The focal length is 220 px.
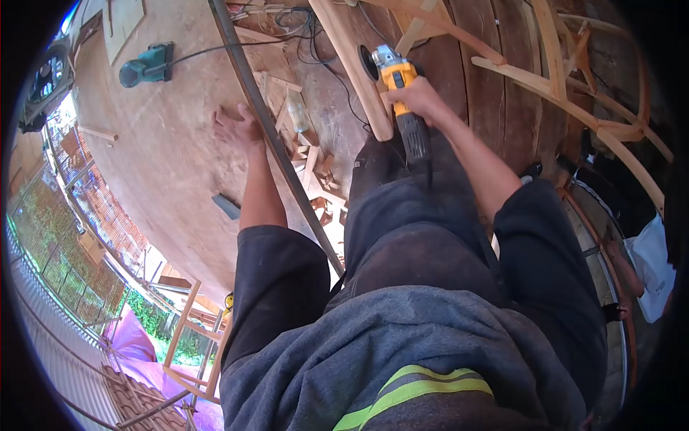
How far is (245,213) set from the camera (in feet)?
1.127

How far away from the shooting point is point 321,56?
911 millimetres

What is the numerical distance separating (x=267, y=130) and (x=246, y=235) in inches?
11.57

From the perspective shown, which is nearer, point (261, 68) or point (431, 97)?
point (431, 97)

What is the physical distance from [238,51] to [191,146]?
29.5 centimetres

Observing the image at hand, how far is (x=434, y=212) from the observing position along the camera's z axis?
489 mm

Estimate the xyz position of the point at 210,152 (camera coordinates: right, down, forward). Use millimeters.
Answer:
(-376, -166, 509)

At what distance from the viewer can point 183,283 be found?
203.7 cm

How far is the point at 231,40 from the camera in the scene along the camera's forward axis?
32.7cm

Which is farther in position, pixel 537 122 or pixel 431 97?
pixel 537 122

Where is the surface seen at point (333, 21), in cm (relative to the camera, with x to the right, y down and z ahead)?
(-2.7, -39.2, 32.6)

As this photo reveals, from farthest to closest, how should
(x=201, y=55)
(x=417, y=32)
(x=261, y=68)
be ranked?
(x=261, y=68) > (x=417, y=32) > (x=201, y=55)

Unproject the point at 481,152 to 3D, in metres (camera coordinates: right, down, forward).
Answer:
(0.216, -0.096, 0.295)

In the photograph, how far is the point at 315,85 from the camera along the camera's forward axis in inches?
40.87

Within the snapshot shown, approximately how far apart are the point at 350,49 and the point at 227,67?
270 millimetres

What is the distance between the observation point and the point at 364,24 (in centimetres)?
78.2

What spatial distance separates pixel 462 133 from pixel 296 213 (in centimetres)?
48.6

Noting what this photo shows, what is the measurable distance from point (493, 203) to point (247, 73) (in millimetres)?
570

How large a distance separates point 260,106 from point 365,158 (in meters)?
0.486

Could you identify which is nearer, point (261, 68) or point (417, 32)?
point (417, 32)

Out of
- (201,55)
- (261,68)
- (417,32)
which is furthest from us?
(261,68)

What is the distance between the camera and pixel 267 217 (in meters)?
0.350

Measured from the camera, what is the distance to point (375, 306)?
0.167 m
